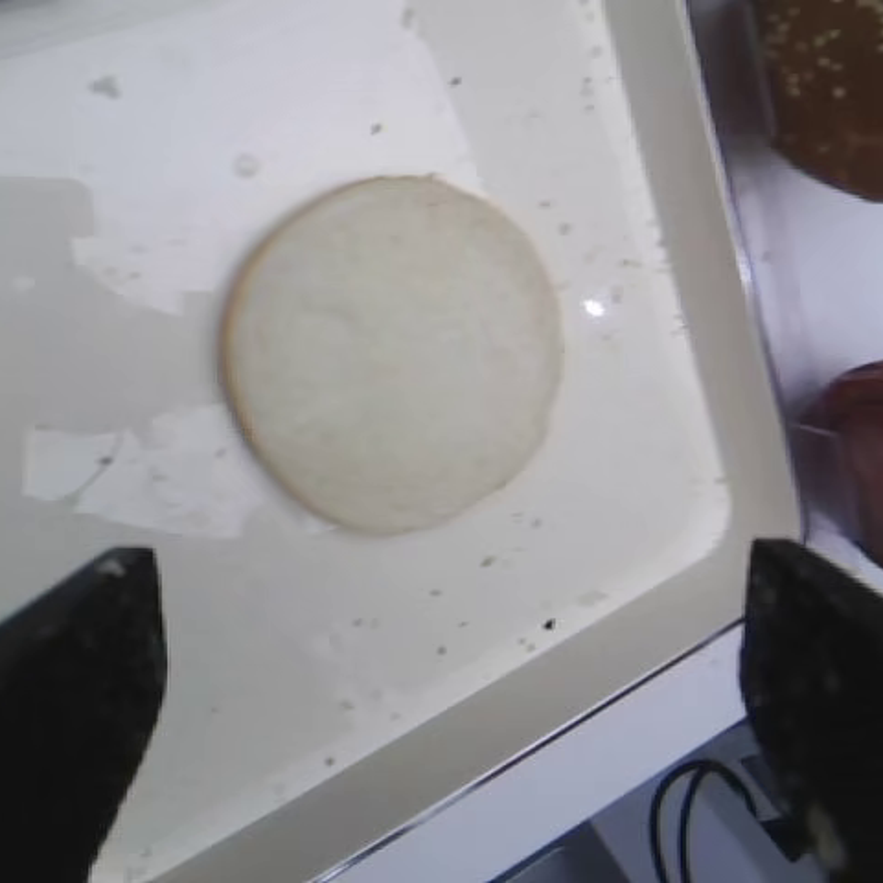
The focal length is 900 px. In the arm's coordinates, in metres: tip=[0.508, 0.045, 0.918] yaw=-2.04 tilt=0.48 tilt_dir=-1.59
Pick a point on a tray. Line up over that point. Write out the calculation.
Tray: pixel (76, 164)
Spot straight below the gripper: (235, 431)
Offset right in the image ≈ -0.033 m
Offset up in the image ≈ 0.066 m
Image right, in the arm's axes = (cos(yaw), sin(yaw)) = (cos(-2.04), sin(-2.04)) = (-0.452, -0.892)
Image up, in the arm's axes = (-sin(yaw), cos(yaw)) = (0.892, -0.452)
Move = offset right × image right + offset up × image up = -0.033 × (-0.452, -0.892) + 0.066 × (0.892, -0.452) = (0.074, 0.000) m
New position = tip + move = (0.508, 0.045) + (0.074, 0.000) = (0.582, 0.045) m
Distance to move = √(0.074² + 0.000²) = 0.074 m
Lined up to begin with (within 0.02 m)? 0.074 ≥ 0.02, so no
